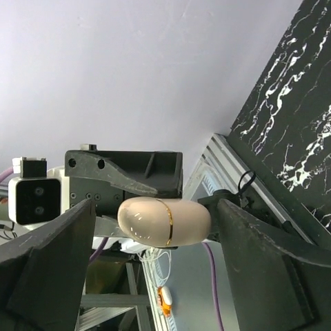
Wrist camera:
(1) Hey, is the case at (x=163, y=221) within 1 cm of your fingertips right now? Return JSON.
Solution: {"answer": false}
